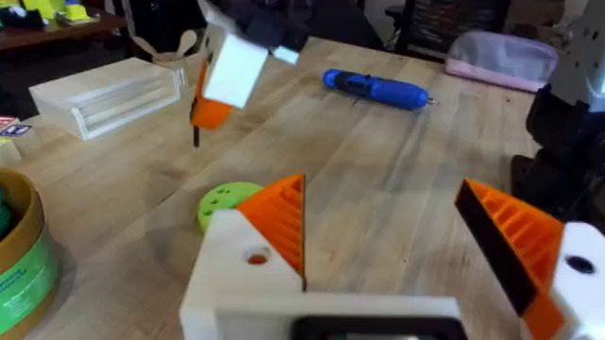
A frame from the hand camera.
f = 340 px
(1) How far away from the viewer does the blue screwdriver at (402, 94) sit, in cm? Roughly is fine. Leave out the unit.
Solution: 65
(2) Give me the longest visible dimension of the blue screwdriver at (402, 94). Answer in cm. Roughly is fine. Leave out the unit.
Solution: 24
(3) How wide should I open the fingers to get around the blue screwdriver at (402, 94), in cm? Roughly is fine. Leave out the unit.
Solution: 4
